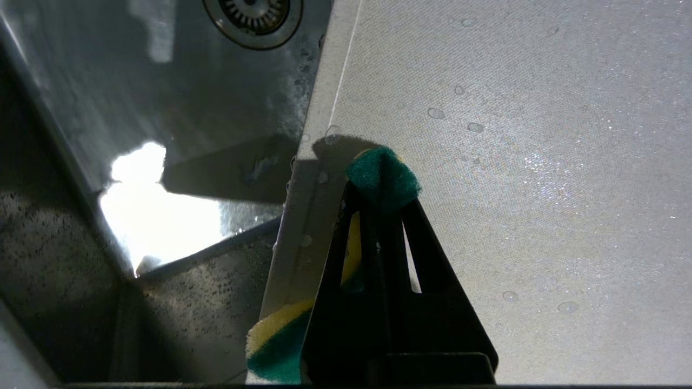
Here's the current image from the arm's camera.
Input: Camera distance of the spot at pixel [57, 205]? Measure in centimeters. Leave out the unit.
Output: 30.4
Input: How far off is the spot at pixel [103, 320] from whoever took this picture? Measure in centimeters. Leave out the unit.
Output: 30.6
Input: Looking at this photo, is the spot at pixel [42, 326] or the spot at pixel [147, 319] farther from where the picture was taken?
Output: spot at pixel [147, 319]
